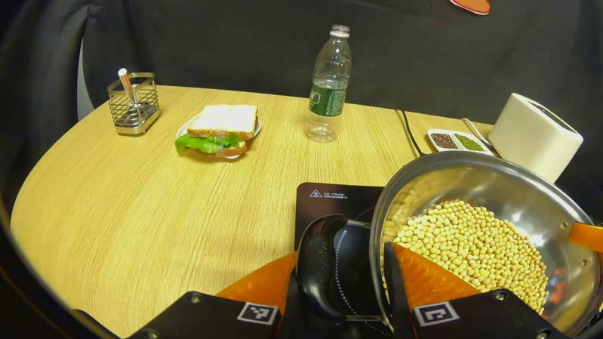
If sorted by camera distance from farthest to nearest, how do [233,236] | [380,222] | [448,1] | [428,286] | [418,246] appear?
[448,1] → [233,236] → [418,246] → [380,222] → [428,286]

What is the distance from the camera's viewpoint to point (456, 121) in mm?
568

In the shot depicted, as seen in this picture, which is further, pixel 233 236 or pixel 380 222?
pixel 233 236

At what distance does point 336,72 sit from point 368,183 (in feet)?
0.695

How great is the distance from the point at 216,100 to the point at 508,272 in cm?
65.7

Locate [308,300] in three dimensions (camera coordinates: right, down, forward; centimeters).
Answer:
(0.0, 7.2, 10.1)

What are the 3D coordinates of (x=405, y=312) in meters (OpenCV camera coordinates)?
(0.037, 0.068, 0.075)

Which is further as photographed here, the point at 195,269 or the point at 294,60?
the point at 294,60

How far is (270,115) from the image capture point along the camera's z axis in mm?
513

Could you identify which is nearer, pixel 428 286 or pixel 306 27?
pixel 428 286

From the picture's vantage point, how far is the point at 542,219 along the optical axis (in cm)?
18.3

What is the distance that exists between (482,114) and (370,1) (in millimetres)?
495

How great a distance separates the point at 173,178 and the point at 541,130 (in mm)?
670

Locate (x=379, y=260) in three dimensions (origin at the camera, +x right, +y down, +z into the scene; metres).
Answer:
(0.042, 0.061, 0.126)

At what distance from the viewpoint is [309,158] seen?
41.4 cm

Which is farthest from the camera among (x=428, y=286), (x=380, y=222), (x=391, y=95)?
(x=391, y=95)

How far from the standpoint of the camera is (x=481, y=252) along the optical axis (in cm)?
18.6

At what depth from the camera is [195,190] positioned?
0.334m

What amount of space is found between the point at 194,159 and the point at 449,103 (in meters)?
0.660

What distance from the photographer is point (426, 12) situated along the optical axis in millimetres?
421

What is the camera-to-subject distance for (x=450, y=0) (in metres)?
0.369

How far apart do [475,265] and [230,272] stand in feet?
0.842

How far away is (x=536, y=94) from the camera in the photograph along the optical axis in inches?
16.63
